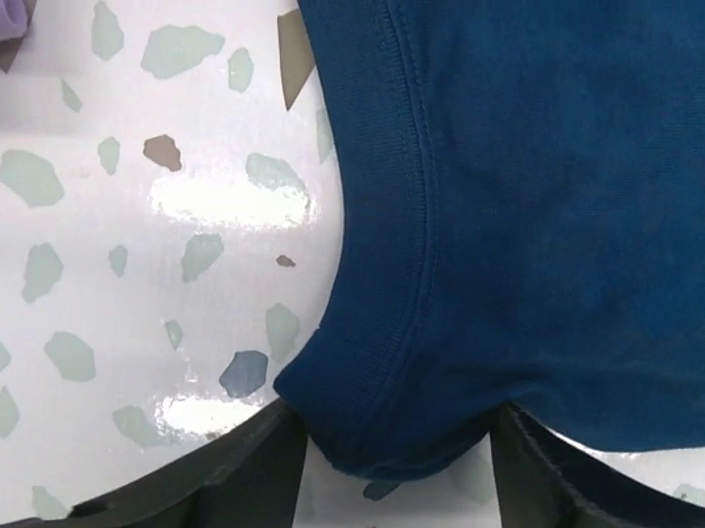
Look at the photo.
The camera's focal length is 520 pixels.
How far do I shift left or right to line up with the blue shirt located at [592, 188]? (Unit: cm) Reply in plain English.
Roughly 5.6cm to the right for the blue shirt located at [592, 188].
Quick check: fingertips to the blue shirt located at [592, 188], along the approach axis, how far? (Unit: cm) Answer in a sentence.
I'd say 4.4cm.
